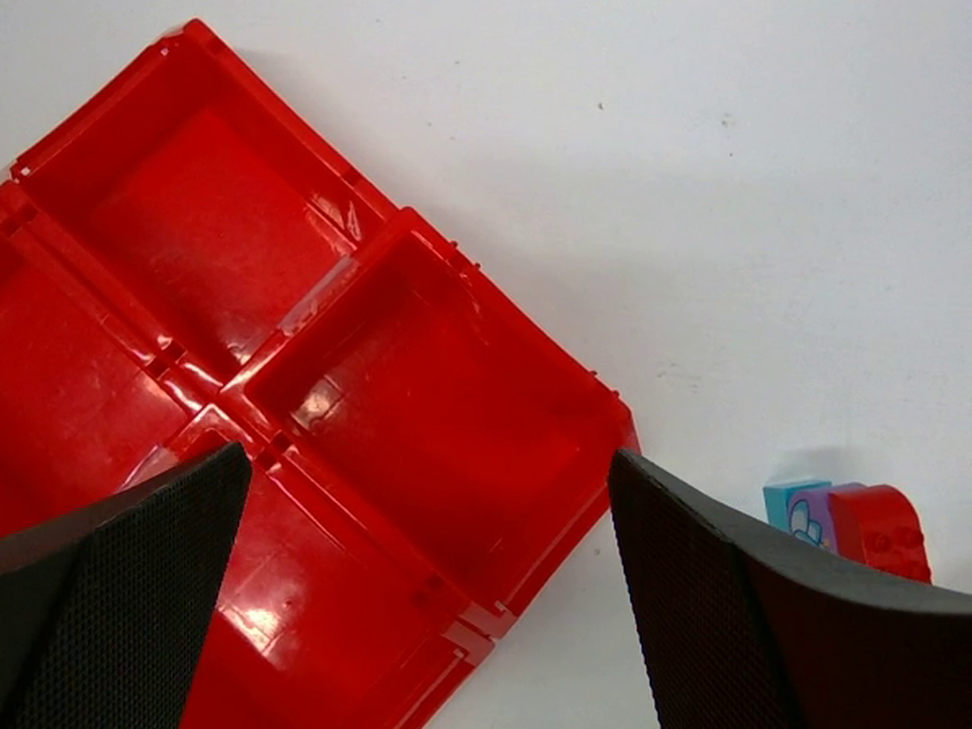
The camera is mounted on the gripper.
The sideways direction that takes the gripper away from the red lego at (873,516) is left.
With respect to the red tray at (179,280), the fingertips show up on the right side of the frame.
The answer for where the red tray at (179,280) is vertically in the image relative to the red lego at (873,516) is up.
